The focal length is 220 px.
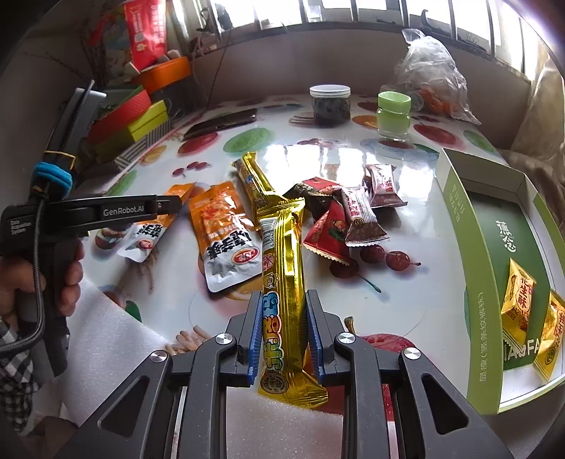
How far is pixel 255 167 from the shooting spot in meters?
0.213

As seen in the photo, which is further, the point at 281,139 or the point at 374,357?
the point at 281,139

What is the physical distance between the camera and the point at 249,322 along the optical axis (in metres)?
0.089

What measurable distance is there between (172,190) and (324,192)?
0.182 metres

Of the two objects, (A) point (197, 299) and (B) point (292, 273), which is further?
(A) point (197, 299)

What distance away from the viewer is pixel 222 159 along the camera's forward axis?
0.292 metres

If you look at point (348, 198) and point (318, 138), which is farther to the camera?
point (318, 138)

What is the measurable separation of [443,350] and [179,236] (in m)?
0.244

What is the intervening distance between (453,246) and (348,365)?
14.7cm

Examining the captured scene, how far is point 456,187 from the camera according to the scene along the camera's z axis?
14.3 cm

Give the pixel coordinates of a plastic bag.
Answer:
(429, 70)

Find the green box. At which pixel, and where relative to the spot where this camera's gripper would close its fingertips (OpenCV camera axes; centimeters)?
[459,226], offset (14.9, -4.8, 0.8)

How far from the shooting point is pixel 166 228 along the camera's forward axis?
0.214 m

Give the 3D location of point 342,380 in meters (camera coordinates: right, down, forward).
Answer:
(0.021, 0.049, 0.062)

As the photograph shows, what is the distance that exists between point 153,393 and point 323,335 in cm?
6.4

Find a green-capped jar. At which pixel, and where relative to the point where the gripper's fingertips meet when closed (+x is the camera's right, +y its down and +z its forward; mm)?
(393, 114), offset (157, -215, 112)

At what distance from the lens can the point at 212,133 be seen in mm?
379

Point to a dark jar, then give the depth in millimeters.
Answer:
[329,104], 299 millimeters

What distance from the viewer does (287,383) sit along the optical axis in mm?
85

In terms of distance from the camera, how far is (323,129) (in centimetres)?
30.5

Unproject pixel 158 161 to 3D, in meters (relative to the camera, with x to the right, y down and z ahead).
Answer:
(-0.239, -0.154, 0.352)
